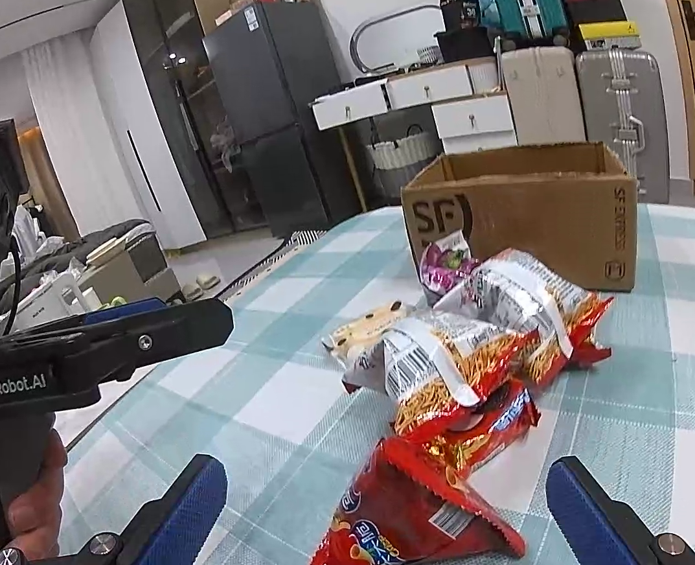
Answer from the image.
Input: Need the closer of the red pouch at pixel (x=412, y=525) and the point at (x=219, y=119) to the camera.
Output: red pouch at pixel (x=412, y=525)
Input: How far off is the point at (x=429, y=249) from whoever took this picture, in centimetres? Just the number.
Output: 30.6
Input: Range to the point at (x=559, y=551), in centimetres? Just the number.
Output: 12.6
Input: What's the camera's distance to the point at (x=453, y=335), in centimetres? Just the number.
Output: 18.6
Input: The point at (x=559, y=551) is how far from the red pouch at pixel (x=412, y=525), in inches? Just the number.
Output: 2.8
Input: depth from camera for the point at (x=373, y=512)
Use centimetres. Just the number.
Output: 13.9
